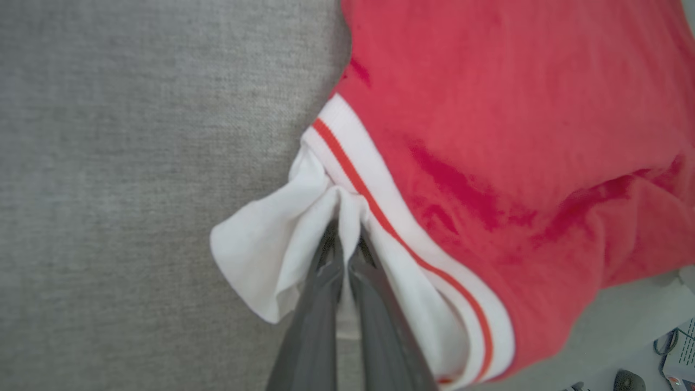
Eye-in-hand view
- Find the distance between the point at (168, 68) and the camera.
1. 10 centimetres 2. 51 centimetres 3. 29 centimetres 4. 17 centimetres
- 1
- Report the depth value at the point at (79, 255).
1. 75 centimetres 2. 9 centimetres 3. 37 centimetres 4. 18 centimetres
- 2
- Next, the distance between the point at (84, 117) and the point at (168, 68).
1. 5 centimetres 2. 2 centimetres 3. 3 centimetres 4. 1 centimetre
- 3
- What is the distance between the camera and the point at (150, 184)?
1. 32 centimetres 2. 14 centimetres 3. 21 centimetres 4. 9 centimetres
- 4
